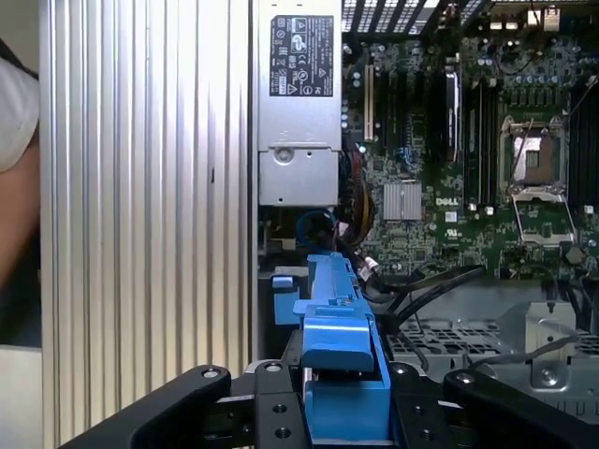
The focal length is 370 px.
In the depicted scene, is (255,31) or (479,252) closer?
(255,31)

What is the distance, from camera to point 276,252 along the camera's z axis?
318 mm

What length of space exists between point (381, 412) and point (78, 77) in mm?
520

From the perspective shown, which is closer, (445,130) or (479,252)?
(445,130)

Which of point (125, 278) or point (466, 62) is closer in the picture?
point (466, 62)

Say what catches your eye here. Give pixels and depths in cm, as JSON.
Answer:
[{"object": "motherboard", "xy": [468, 187], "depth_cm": 42.2}, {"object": "silver power-supply box", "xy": [297, 102], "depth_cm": 28.8}]

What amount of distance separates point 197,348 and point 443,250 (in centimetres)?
32.4

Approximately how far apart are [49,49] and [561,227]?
66.0 cm

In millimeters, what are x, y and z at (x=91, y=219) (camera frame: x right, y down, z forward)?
(-260, -11, 458)

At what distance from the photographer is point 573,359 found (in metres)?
0.358

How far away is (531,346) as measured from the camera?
1.172ft

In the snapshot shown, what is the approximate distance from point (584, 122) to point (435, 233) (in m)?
0.214

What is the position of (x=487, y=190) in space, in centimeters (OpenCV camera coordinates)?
(21.2, -4.3, 41.8)

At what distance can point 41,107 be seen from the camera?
1.505 ft

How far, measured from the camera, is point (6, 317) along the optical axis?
0.594 metres

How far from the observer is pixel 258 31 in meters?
0.288

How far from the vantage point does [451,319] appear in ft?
1.481

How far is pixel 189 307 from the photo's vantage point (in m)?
0.461
